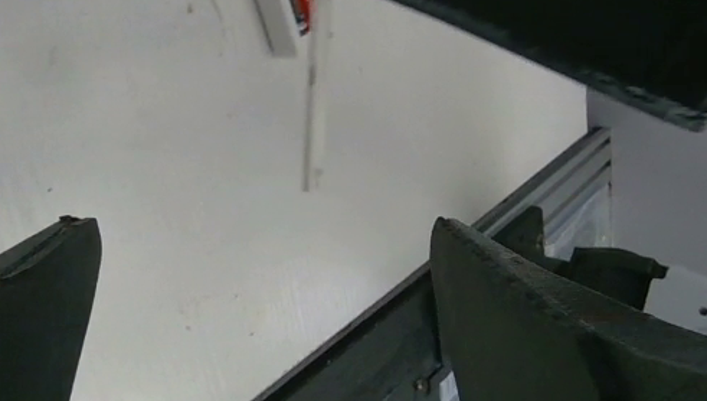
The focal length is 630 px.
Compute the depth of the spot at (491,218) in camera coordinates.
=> 59.0 cm
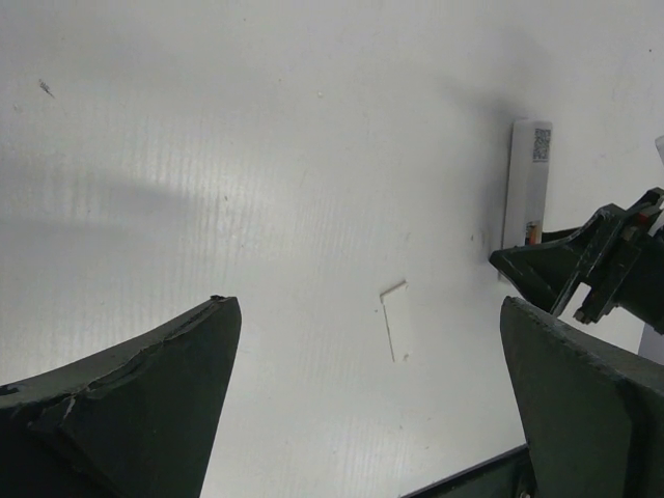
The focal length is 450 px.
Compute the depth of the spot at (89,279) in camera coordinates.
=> 21.9 cm
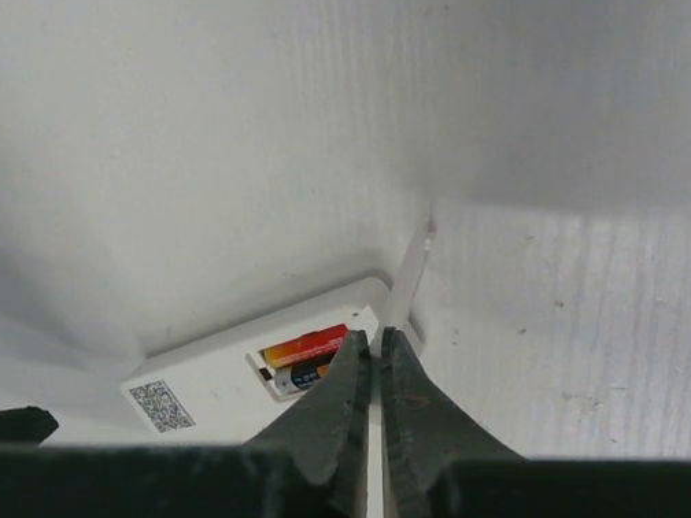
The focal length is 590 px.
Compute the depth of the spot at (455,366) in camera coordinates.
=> 21.2 cm
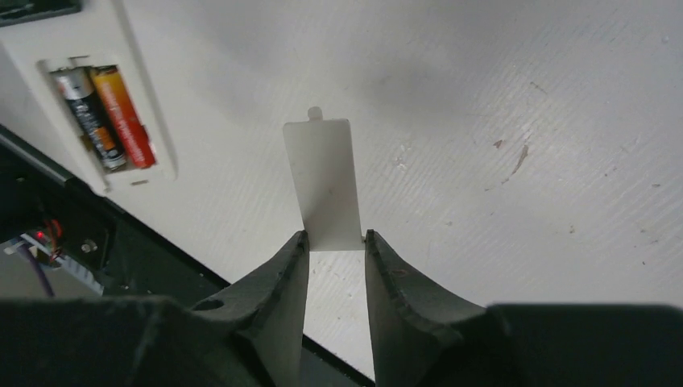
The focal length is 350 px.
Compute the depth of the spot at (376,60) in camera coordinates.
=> 20.5 cm
